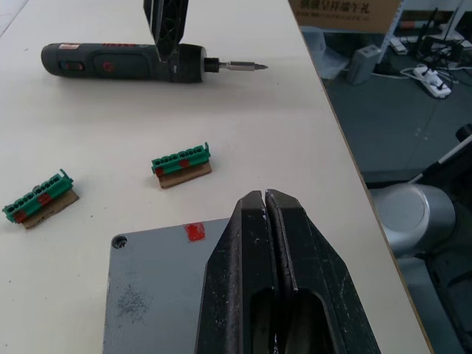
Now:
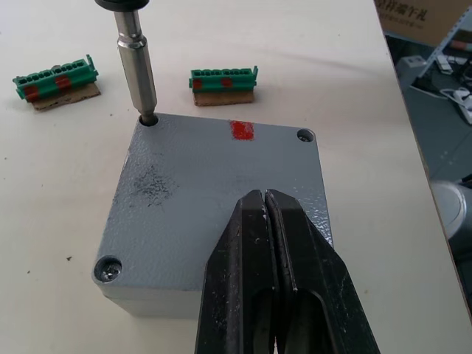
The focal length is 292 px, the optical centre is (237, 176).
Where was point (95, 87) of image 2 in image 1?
[73, 193]
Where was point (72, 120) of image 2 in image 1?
[59, 230]
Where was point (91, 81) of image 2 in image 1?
[69, 189]
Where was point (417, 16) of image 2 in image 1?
[361, 10]
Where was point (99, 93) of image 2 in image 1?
[78, 197]
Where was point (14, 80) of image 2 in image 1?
[3, 210]
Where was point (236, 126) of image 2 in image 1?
[190, 229]
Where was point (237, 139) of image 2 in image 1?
[193, 241]
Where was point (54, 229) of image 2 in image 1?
[63, 338]
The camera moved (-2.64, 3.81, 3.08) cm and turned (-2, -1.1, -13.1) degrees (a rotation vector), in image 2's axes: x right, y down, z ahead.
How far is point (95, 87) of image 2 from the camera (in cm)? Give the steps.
Same point in image 1: (73, 193)
Lens distortion: small
Corrected for the turn = (73, 193) rotated by (2, 1.1, 13.1) degrees = (82, 146)
Parallax in y = 146 − 87 = 59 px
Pixels from centre = 146 − 176 = -30 px
Depth = (focal length × move down − pixels from centre × move ahead) / parallax = (292 × 3.81 − (-30) × 3.08) / 59 = (1112.52 − (-92.4)) / 59 = 1204.92 / 59 = 20.4 cm
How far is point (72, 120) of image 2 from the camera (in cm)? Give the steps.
Same point in image 1: (59, 230)
Lens distortion: small
Corrected for the turn = (59, 230) rotated by (2, 1.1, 13.1) degrees = (61, 179)
Parallax in y = 179 − 120 = 59 px
Pixels from centre = 179 − 176 = 3 px
Depth = (focal length × move down − pixels from centre × move ahead) / parallax = (292 × 3.81 − 3 × 3.08) / 59 = (1112.52 − 9.24) / 59 = 1103.28 / 59 = 18.7 cm
